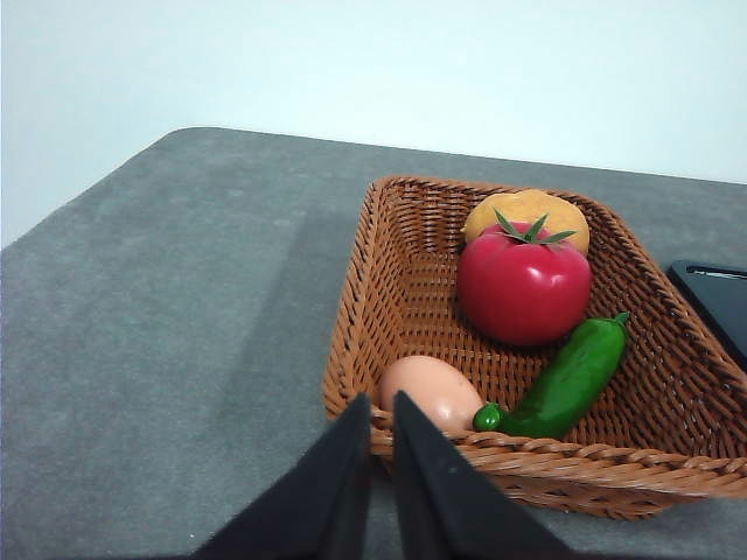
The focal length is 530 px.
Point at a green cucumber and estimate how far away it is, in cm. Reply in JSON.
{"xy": [570, 375], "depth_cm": 28.2}
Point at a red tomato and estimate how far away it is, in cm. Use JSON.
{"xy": [524, 285], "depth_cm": 31.0}
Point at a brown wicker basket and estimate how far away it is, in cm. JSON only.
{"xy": [390, 280], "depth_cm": 35.1}
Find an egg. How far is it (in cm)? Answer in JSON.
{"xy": [430, 390], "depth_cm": 24.7}
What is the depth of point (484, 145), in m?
0.71
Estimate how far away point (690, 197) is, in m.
0.66
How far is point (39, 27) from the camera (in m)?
0.64
